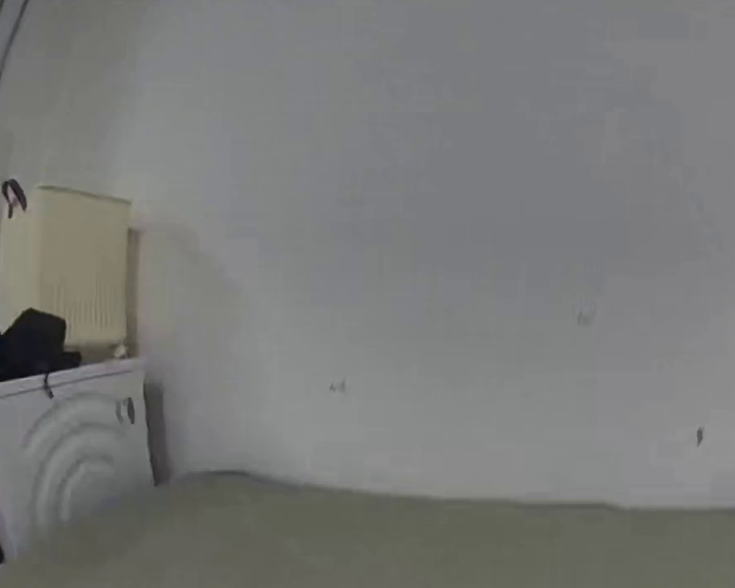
whether the spot at pixel [406, 146] is farther from the viewer than the spot at pixel [630, 399]
1: No
2: Yes
Answer:
2
Distance of the spot at pixel [230, 417] from the lens?
1: 295 cm
2: 136 cm
Answer:
2
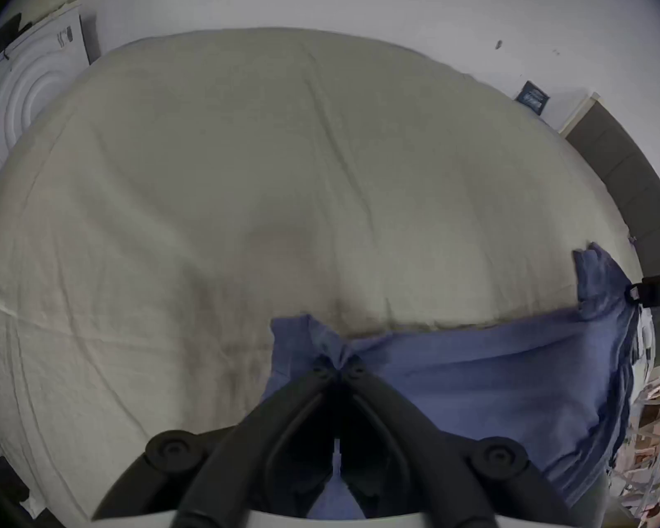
whether the spot at pixel [399, 59] is farther from the viewer than the spot at pixel [255, 232]
1: Yes
2: No
Answer:
1
Distance of the spot at pixel [217, 294] from the lens?
1: 22 cm
2: 14 cm
Answer:
2
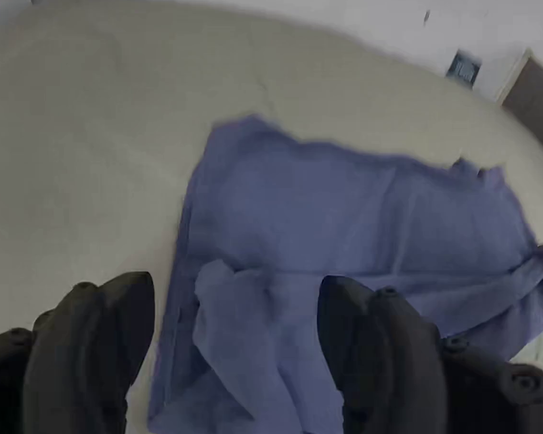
whether the spot at pixel [424, 98] is farther from the viewer than the spot at pixel [233, 224]
1: Yes
2: No
Answer:
1
Distance of the spot at pixel [209, 234] from the lens?
1: 17 cm
2: 36 cm
3: 53 cm
4: 25 cm
Answer:
4
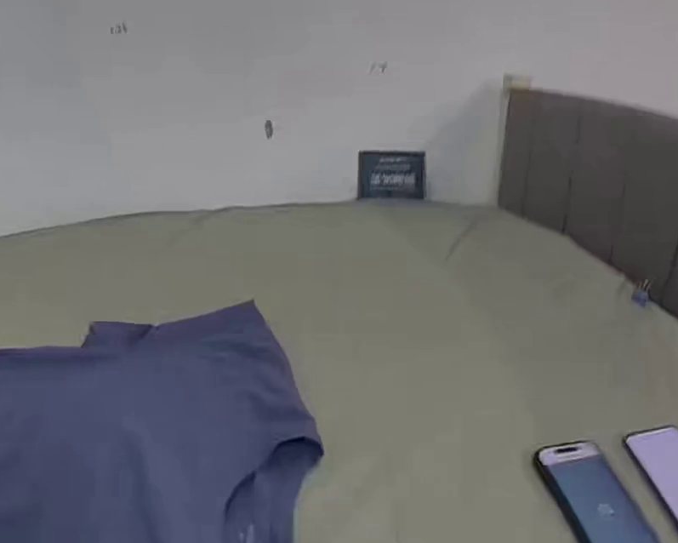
whether the spot at pixel [232, 212] is farther from the viewer than the spot at pixel [447, 400]
1: Yes
2: No
Answer:
1
Distance of the spot at pixel [221, 48] from the lens?
1: 107 cm
2: 219 cm
Answer:
1
